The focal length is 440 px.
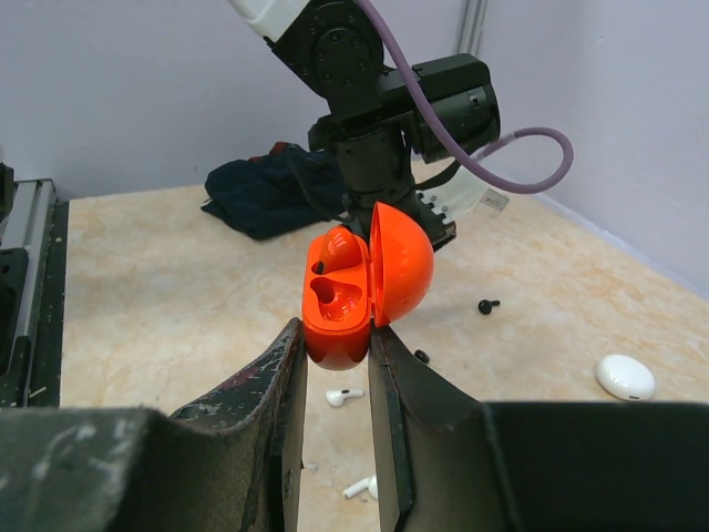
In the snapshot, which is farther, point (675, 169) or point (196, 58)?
point (196, 58)

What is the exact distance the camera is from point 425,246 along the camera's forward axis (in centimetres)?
12.7

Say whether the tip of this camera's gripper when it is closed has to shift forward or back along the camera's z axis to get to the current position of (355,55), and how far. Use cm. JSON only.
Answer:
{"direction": "forward", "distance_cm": 13.1}

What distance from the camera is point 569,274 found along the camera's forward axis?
564mm

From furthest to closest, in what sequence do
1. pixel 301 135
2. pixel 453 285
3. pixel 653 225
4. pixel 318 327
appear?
pixel 301 135
pixel 653 225
pixel 453 285
pixel 318 327

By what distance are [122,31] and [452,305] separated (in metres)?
0.575

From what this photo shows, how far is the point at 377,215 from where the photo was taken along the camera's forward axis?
0.448 ft

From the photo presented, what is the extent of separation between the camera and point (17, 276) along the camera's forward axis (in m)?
0.454

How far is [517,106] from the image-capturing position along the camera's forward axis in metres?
0.775

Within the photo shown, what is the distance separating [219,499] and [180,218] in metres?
0.593

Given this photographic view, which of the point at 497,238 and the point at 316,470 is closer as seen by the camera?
the point at 316,470

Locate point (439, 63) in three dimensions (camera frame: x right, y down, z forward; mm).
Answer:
(62, -151, 316)

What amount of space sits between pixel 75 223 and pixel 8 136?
180 mm

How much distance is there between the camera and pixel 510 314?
1.592 ft

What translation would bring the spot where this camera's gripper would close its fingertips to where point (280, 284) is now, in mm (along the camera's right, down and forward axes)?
(-80, -4, 344)

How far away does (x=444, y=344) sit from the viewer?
17.15 inches

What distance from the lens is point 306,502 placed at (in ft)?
0.970

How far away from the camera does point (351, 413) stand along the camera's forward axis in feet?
1.176

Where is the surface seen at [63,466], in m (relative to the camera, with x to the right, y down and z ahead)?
(-0.021, 0.014, 0.031)

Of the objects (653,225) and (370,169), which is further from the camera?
(653,225)

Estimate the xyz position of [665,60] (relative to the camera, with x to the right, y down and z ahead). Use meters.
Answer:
(0.394, -0.265, 0.543)

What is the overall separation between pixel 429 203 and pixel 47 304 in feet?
1.321

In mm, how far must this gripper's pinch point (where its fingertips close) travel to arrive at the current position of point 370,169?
208

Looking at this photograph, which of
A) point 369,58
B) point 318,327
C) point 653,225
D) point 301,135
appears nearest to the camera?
point 318,327

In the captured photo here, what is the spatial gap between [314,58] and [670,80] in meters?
0.511

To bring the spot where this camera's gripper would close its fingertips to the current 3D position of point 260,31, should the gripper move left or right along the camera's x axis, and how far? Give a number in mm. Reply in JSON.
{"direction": "left", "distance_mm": 55}

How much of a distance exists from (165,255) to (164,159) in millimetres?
261
